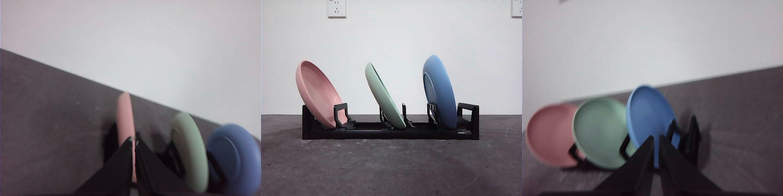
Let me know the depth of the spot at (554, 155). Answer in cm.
Maybe 49.8 cm.
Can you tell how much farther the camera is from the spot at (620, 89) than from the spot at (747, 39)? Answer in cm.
28.2 cm more distance.
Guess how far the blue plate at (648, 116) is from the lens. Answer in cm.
44.5 cm or so.
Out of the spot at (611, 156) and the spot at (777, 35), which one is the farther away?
Looks like the spot at (777, 35).
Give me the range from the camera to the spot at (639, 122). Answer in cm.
I'd estimate 40.6 cm.
